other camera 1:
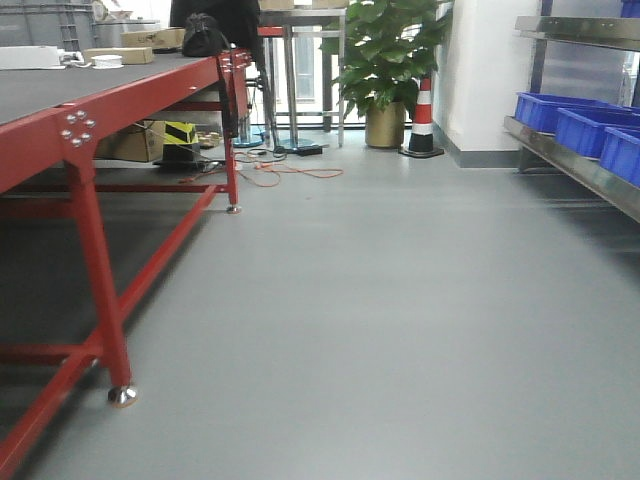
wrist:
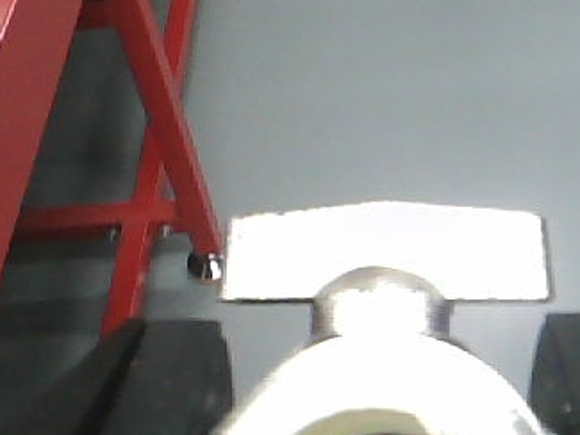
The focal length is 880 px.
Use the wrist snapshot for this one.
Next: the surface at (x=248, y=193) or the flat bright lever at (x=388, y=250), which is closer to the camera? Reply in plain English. Weighing the surface at (x=248, y=193) against the flat bright lever at (x=388, y=250) for camera distance, the nearer is the flat bright lever at (x=388, y=250).
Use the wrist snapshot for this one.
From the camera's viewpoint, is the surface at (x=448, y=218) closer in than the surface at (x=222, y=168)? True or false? true
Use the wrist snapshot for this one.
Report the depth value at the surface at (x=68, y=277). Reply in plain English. The distance between the camera and the surface at (x=68, y=277) comes out to 1.49 m.
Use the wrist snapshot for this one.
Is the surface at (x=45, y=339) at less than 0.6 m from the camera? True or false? false
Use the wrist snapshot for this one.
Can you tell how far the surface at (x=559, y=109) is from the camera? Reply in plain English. Relative to the camera, the surface at (x=559, y=109) sits at a depth of 1.59 m.
